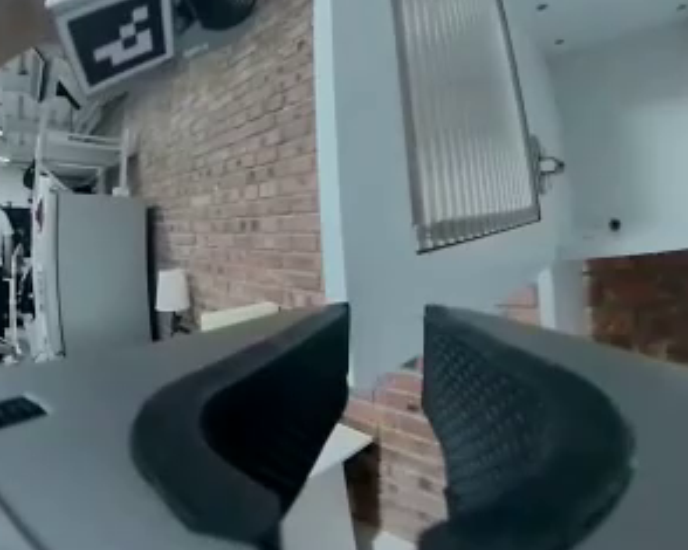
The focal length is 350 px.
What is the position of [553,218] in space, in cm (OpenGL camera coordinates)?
(23.6, 5.1, -36.3)

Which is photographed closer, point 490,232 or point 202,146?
point 490,232

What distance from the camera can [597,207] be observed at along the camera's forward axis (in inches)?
18.94

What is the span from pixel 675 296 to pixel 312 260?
896mm

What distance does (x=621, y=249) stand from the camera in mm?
291

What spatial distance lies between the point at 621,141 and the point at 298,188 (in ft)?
2.889

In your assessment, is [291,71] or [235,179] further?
[235,179]

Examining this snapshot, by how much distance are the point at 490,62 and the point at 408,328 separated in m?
0.228

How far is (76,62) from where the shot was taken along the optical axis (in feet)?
0.395

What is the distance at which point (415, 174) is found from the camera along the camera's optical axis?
0.510ft

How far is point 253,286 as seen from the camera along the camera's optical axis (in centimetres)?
133.7

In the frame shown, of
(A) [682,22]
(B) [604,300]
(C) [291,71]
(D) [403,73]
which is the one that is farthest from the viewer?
(C) [291,71]

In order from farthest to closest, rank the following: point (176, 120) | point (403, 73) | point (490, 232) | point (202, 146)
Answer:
point (176, 120) > point (202, 146) > point (490, 232) > point (403, 73)

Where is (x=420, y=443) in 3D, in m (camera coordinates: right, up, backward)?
(0.182, -0.442, -0.940)

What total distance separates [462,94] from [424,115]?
56 mm

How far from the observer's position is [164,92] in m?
1.881

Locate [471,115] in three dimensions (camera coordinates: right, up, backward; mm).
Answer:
(81, 98, -200)

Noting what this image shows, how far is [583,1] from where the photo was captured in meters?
0.294

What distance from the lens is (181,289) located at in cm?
168.8

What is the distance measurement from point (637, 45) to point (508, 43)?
1.090 feet

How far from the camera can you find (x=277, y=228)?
1190 mm

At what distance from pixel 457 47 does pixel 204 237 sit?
155.3 cm

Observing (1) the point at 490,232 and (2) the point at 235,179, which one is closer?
(1) the point at 490,232
